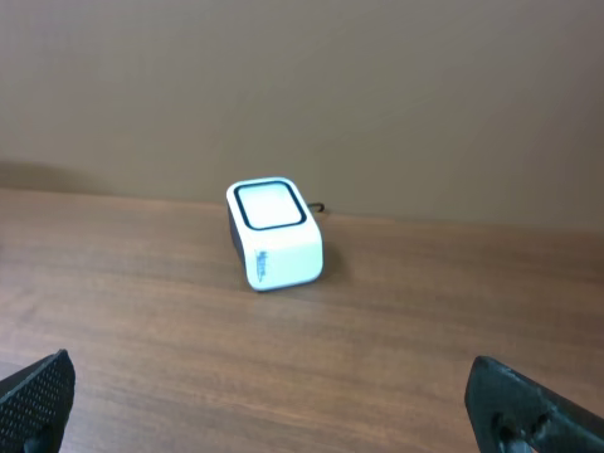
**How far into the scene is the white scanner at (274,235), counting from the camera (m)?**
The camera is 0.443 m from the white scanner at (274,235).

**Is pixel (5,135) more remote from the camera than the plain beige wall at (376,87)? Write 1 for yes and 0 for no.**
1

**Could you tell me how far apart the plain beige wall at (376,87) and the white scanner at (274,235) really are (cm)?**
Straight line: 26.2 cm.

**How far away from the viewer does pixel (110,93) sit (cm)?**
63.2 cm from the camera.

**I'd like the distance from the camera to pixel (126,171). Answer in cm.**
About 69.0 cm from the camera.

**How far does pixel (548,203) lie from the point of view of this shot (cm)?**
I'd estimate 58.3 cm.

